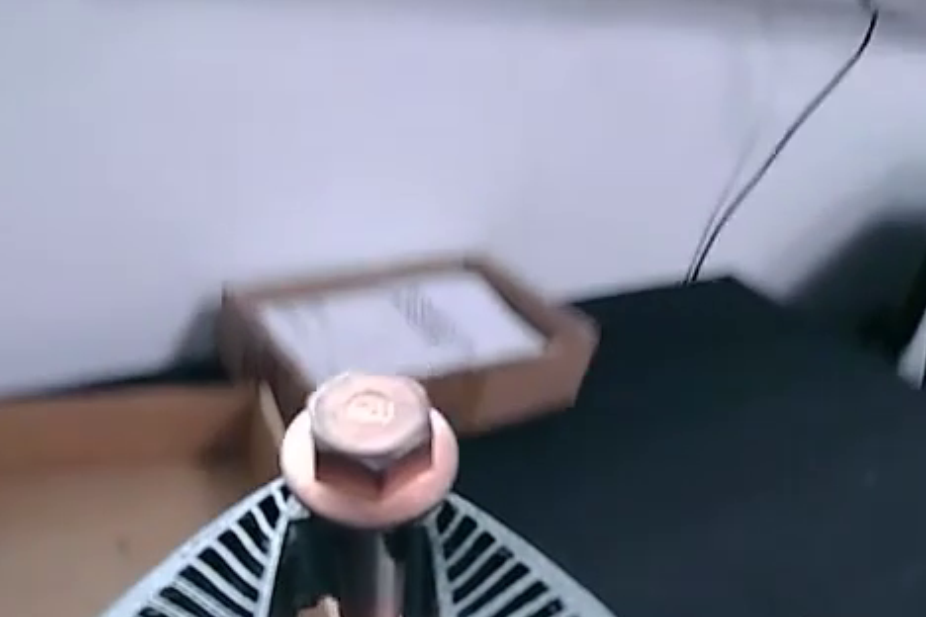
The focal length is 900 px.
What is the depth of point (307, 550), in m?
0.117
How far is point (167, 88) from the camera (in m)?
0.500
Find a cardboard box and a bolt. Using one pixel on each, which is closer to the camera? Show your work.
Cardboard box: pixel (505, 394), depth ≈ 59.4 cm
Bolt: pixel (369, 420), depth ≈ 10.6 cm
Comparison: 10.6 < 59.4
Closer to the camera: bolt
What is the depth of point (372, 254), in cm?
64.7
